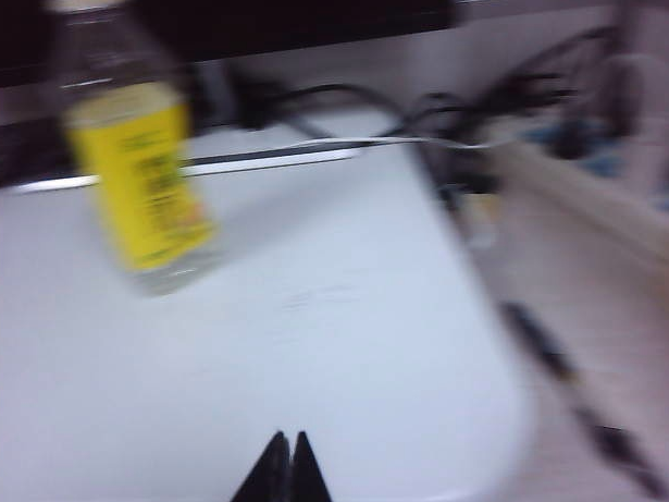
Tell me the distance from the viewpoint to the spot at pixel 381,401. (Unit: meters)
0.213
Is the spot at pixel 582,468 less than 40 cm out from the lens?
Yes.
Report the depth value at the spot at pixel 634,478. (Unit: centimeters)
23.0
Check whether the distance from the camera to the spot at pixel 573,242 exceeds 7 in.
Yes.
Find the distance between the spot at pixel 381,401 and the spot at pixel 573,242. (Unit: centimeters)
25.4
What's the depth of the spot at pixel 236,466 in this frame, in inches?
7.7
